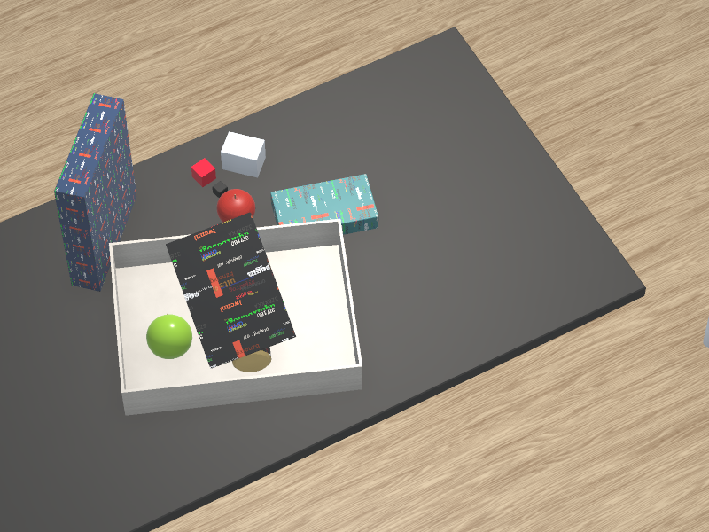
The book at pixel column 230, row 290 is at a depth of 13.0 feet.
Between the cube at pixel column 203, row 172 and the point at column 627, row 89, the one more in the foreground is the cube at pixel column 203, row 172.
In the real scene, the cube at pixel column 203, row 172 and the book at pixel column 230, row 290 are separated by 1.1 feet, point to point.
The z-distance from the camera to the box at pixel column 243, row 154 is 13.8 feet.
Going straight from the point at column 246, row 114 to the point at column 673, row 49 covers 3.3 feet.
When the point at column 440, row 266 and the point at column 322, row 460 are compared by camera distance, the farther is the point at column 322, row 460.
